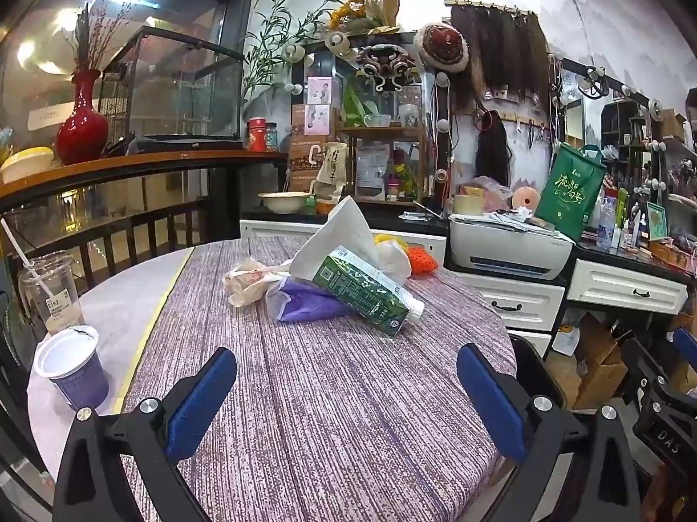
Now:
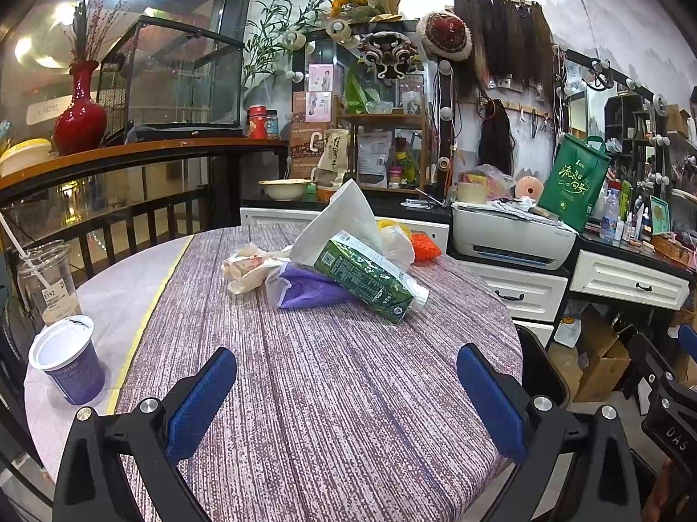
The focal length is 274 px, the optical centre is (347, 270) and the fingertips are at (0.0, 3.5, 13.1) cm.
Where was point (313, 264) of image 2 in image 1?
[312, 278]
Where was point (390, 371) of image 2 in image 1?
[386, 382]
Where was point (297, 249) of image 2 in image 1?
[296, 264]
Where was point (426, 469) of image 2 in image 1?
[420, 475]
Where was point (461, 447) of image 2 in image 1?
[455, 455]
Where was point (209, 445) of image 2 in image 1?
[212, 453]
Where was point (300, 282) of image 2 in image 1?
[299, 296]
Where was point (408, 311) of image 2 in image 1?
[405, 324]
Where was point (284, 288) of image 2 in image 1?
[284, 302]
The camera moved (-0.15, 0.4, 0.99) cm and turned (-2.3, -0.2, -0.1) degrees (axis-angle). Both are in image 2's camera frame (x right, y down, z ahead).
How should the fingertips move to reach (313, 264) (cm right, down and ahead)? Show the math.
In image 1: (312, 278)
Lens distortion: small
With the camera's turn undone = (312, 278) rotated by (2.3, 0.2, 0.1) degrees = (313, 267)
Shift in y = 267 − 264 = 3 px, too small to triangulate
Estimated depth ≈ 32.2 cm
Right of the camera = (x − centre x) × depth / focal length = (313 − 347) × 32.2 / 274 = -4.0 cm
Down from the camera = (y − centre y) × depth / focal length = (264 − 270) × 32.2 / 274 = -0.7 cm
Offset = (right, down, depth) − fingertips = (-4.0, -0.7, 32.2) − (0.0, 3.5, 13.1) = (-4.0, -4.2, 19.1) cm
Would the fingertips close on that exact spot? no
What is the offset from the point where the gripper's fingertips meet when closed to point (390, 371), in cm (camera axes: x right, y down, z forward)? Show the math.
In image 1: (386, 382)
Lens distortion: small
With the camera's turn undone = (386, 382) rotated by (2.3, 0.2, 0.1) degrees = (386, 369)
Shift in x = 386 − 390 = -4 px, too small to triangulate
Estimated depth ≈ 24.1 cm
Right of the camera ≈ 4.0 cm
Down from the camera ≈ 9.5 cm
Offset = (right, down, depth) − fingertips = (4.0, 9.5, 24.1) − (0.0, 3.5, 13.1) = (4.0, 6.0, 11.0) cm
Would the fingertips close on that exact spot? no
